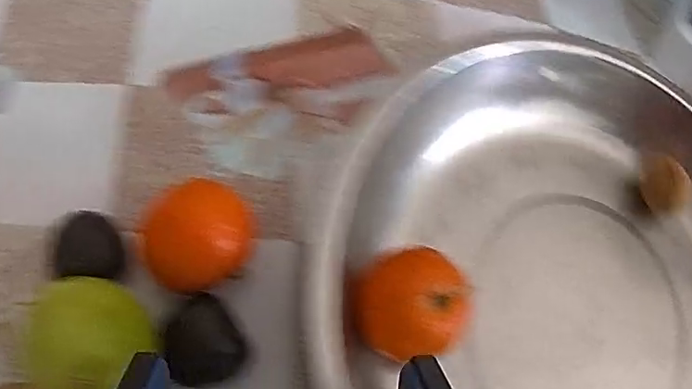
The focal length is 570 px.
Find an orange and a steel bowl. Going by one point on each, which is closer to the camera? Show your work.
Orange: at (199, 230), depth ≈ 16.2 cm
Steel bowl: at (502, 159), depth ≈ 21.9 cm
Compare the depths: 16.2 < 21.9
Closer: orange
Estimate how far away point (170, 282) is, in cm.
16.7
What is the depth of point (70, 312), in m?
0.138
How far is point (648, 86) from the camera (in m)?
0.213
